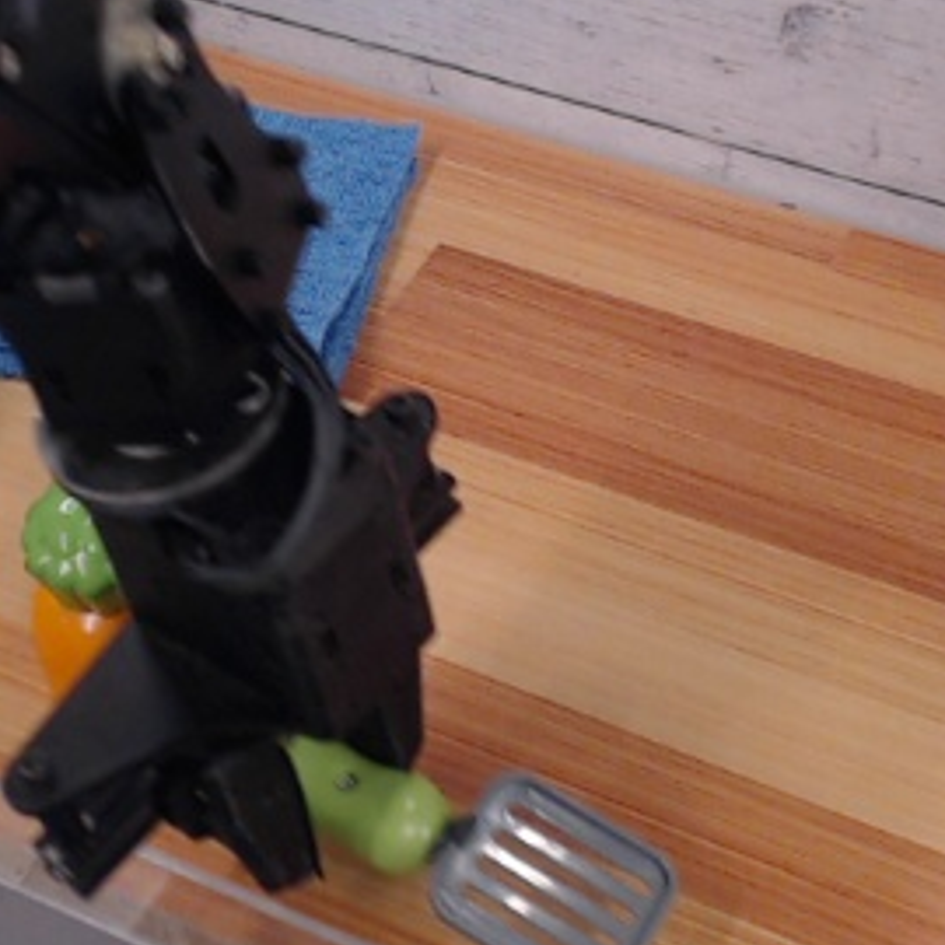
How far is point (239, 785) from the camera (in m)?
0.358
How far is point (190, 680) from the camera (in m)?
0.345
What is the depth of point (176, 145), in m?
0.275
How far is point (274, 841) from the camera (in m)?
0.374
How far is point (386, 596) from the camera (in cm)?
33.1
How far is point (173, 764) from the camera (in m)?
0.353
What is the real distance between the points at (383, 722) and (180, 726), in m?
0.064
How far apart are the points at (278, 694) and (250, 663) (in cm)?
0.7
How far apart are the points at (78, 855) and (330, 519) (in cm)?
7.9
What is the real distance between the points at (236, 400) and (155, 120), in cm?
6.3
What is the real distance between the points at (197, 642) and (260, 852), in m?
0.048
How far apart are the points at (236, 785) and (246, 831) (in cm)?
1.2
